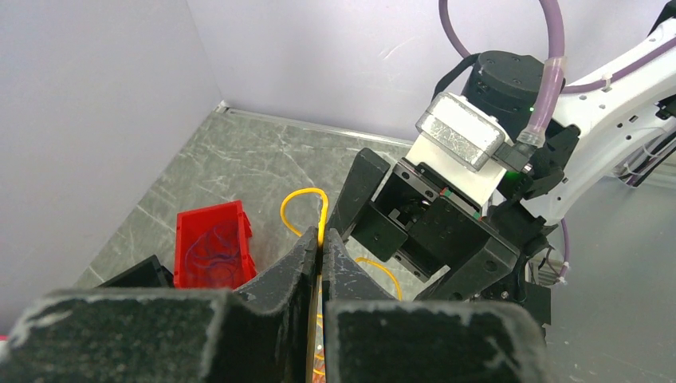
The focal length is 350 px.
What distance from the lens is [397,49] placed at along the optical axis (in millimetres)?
703

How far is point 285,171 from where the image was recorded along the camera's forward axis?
788 millimetres

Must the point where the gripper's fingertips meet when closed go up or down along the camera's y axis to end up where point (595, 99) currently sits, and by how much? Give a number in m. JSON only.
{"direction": "up", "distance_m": 0.108}

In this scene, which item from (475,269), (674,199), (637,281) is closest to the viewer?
(475,269)

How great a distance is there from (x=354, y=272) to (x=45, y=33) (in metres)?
0.67

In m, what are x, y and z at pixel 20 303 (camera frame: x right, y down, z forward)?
(-0.525, 0.182, 0.564)

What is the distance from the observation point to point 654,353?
52.9cm

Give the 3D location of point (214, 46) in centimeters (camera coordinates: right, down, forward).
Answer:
(-29.8, -35.7, 83.3)

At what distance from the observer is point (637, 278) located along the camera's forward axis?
23.75 inches

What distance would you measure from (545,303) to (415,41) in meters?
0.54

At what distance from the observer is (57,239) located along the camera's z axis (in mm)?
601

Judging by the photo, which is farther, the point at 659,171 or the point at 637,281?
the point at 659,171

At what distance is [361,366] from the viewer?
0.100 feet

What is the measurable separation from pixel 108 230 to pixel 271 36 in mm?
536

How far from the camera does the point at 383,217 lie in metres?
0.25

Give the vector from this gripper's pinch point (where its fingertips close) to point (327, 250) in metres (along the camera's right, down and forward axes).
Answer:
(0.003, 0.002, -0.035)

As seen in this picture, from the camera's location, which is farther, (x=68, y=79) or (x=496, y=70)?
(x=68, y=79)

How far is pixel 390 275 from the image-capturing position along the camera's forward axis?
622 millimetres

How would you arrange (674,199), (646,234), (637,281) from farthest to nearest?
(674,199)
(646,234)
(637,281)

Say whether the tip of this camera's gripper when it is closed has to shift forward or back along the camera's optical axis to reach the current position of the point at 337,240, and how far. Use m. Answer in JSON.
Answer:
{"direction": "back", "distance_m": 0.025}

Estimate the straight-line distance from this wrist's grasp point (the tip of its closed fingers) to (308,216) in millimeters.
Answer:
567

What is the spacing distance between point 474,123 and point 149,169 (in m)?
0.77

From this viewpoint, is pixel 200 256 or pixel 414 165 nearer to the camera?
pixel 414 165

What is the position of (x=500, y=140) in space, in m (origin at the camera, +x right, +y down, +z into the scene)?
(0.083, -0.027, 0.175)

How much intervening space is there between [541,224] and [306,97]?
23.69 inches

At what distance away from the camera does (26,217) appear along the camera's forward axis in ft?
1.79

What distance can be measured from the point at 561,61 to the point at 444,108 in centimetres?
6.6
